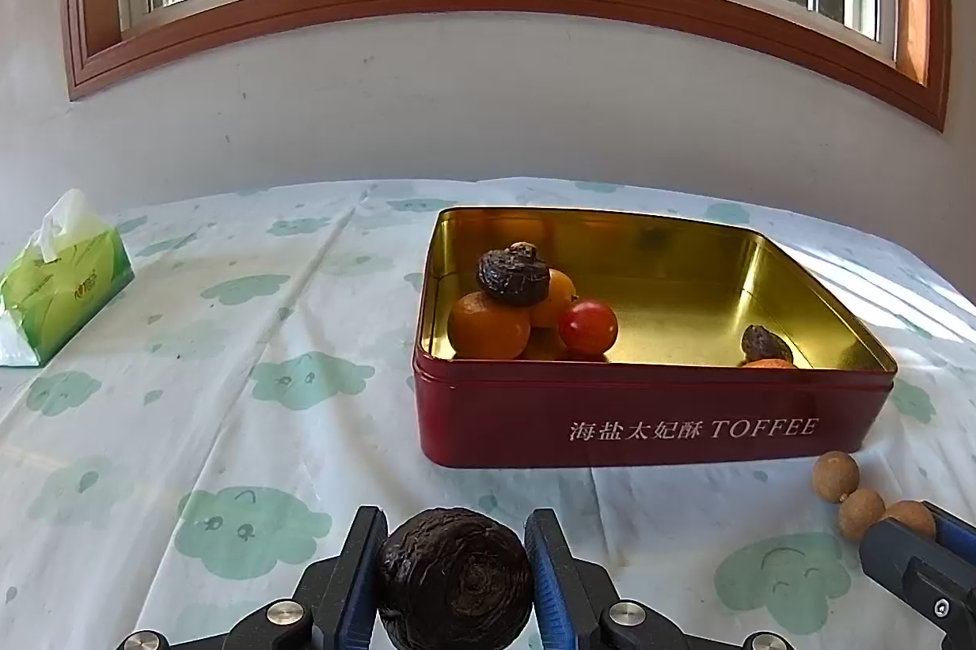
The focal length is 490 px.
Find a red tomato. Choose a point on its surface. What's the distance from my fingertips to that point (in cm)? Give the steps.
Where the fingertips would meet: pixel (453, 521), depth: about 13.1 cm
Red tomato: pixel (590, 324), depth: about 23.8 cm
Forward = object depth - fingertip depth = 23.8 - 13.1 = 10.7 cm
Right of the fingertips: about 6.9 cm
Down from the fingertips: about -7.0 cm
Total distance = sqrt(forward^2 + right^2 + down^2) = sqrt(10.7^2 + 6.9^2 + (-7.0)^2) = 14.5 cm
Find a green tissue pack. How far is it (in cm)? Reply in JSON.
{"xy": [70, 266], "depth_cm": 28.3}
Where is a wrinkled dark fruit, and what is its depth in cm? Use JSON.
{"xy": [453, 574], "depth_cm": 9.8}
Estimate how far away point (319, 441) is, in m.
0.208
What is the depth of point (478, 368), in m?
0.167
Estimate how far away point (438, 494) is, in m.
0.186
